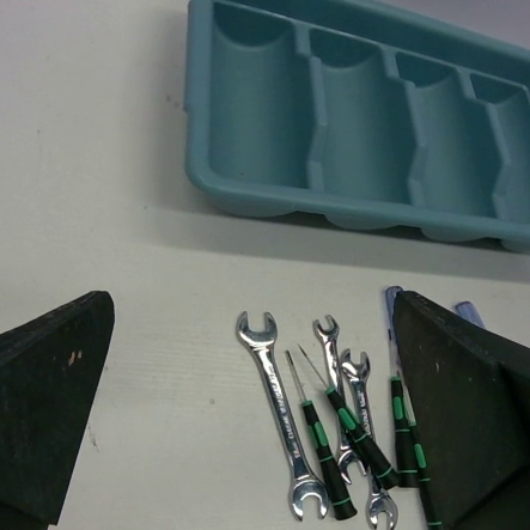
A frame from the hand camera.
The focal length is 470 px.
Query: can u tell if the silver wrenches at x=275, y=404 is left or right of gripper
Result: right
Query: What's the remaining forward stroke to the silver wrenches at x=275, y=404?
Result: 70 millimetres
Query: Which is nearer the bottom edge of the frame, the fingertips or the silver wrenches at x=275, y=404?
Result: the silver wrenches at x=275, y=404
